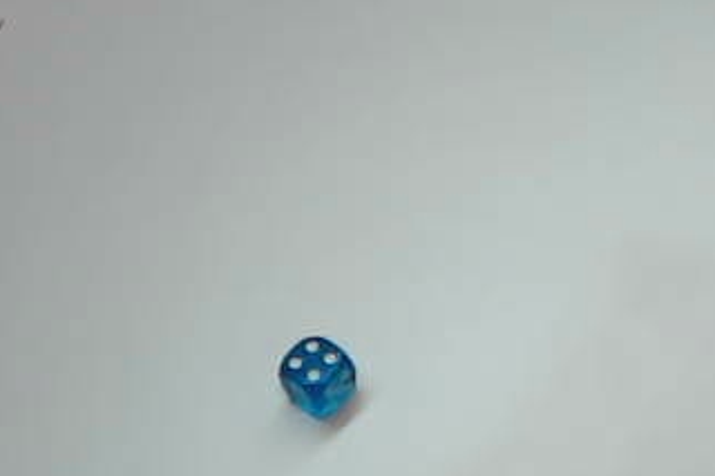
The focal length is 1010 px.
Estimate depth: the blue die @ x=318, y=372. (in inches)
Looks like 7.9 inches.
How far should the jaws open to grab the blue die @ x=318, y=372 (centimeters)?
Maybe 1.6 centimeters.
